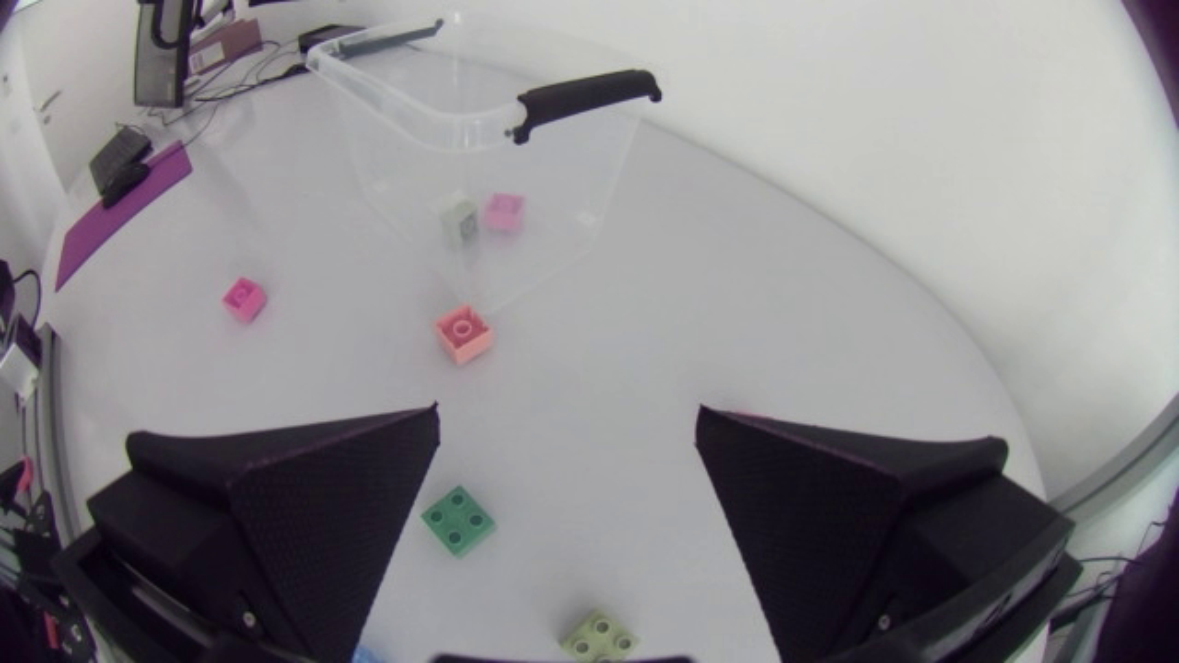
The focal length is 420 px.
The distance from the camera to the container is 7 inches.
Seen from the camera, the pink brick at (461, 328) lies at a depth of 12 inches.
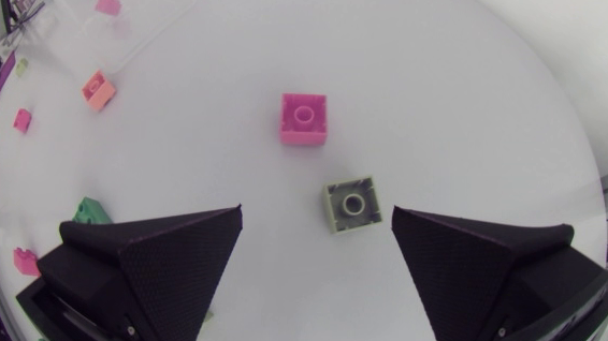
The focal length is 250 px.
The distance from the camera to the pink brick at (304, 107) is 7 inches.
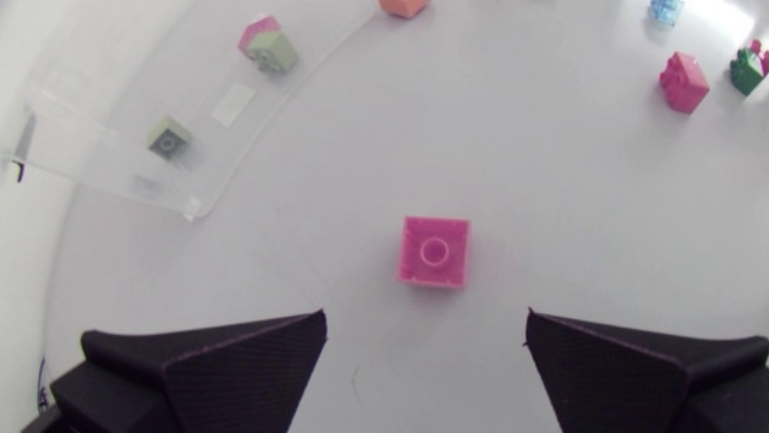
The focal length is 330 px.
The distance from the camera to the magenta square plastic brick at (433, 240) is 6 inches.
